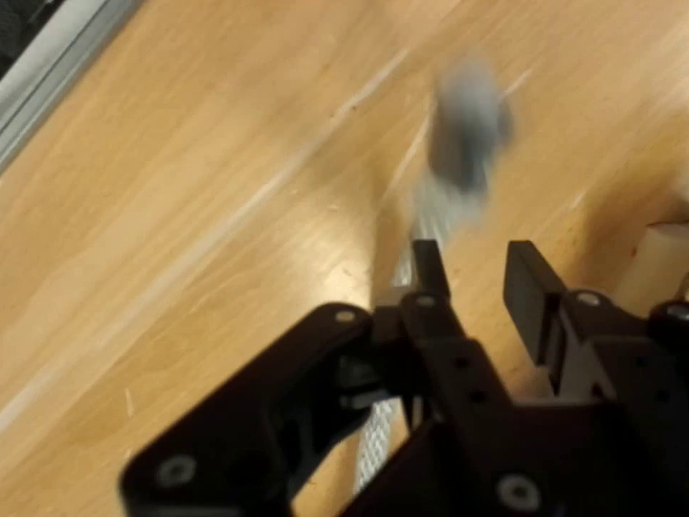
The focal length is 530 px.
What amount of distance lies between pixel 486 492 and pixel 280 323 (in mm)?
201

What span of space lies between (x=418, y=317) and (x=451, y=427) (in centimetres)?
4.4

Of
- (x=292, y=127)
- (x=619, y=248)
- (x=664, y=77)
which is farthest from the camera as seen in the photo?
(x=619, y=248)

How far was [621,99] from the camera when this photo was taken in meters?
0.25

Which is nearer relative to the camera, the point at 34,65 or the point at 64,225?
the point at 34,65

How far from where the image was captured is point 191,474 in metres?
0.08

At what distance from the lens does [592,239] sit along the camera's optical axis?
293 millimetres

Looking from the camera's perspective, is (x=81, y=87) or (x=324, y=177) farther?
(x=324, y=177)

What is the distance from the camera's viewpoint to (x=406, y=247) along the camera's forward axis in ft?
0.85

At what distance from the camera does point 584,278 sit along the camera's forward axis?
1.011ft

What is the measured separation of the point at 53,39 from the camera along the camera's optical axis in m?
0.18

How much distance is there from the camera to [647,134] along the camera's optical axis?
0.875 ft

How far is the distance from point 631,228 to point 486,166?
0.385 ft

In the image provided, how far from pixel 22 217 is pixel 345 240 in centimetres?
12.7

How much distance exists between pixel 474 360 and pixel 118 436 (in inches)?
9.14

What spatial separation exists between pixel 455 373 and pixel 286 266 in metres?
0.16

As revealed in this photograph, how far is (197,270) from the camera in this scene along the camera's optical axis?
9.23 inches

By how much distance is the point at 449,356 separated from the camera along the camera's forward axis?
0.10 meters

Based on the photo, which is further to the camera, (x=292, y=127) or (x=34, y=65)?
(x=292, y=127)

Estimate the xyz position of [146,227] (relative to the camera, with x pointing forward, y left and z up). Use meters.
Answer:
(0.220, 0.079, 0.013)

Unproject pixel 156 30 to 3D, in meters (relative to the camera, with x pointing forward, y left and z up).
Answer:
(0.185, 0.063, 0.077)

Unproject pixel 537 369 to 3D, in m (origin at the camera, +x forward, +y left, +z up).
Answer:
(0.342, -0.129, -0.074)

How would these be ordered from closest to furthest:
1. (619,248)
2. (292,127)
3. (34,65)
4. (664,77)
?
1. (34,65)
2. (292,127)
3. (664,77)
4. (619,248)
